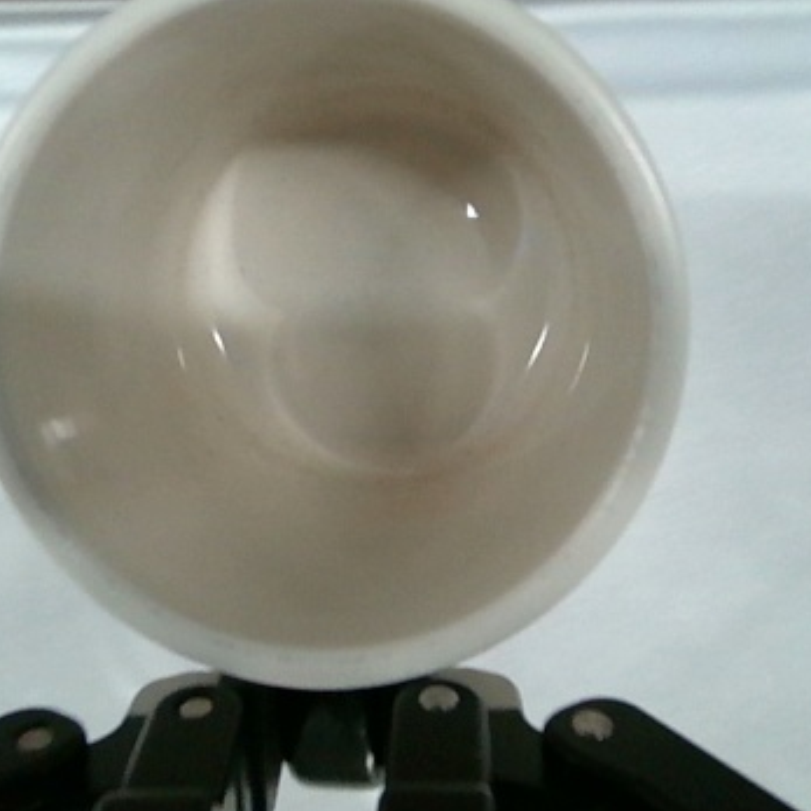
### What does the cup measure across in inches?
4.5

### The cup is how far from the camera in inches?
7.6

